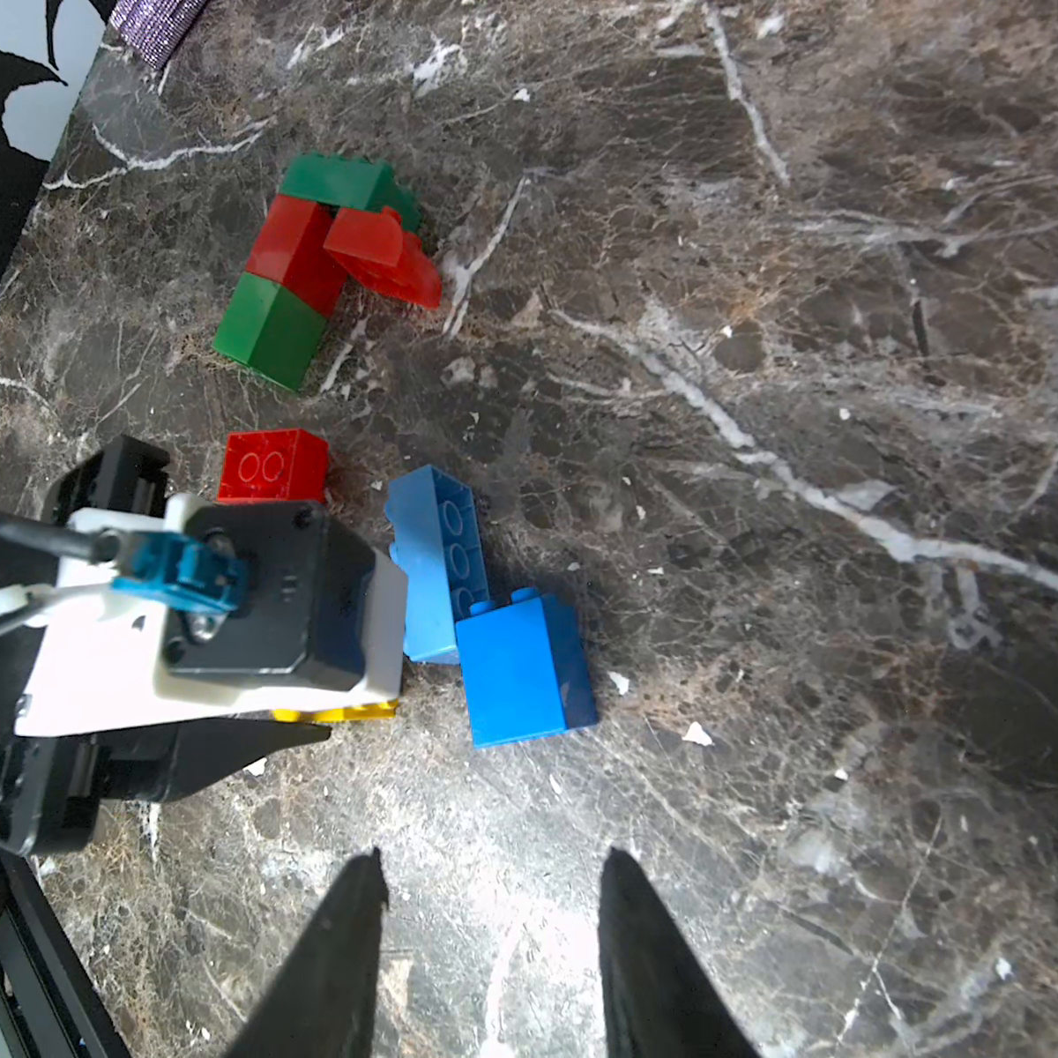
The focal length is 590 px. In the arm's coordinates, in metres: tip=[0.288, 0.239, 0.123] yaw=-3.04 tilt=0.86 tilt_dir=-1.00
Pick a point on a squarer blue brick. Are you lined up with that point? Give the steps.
Squarer blue brick: pixel (519, 644)
Going straight down, the gripper lands at: (642, 805)
Gap right in the picture ~ -0.028 m
Gap up in the picture ~ 0.045 m
Picture right, in the arm's axes = (cos(yaw), sin(yaw)) = (cos(-3.04), sin(-3.04)) = (-0.995, -0.101)
Picture up, in the arm's axes = (-sin(yaw), cos(yaw)) = (0.101, -0.995)
Move = gap right * picture right + gap up * picture up = -0.028 * (-0.995, -0.101) + 0.045 * (0.101, -0.995) = (0.032, -0.042) m
Target = tip + move = (0.288, 0.239) + (0.032, -0.042) = (0.320, 0.197) m
Length of the move = sqrt(0.032**2 + (-0.042)**2) = 0.053 m
Lined up (within 0.02 m)? 0.053 >= 0.02, so no
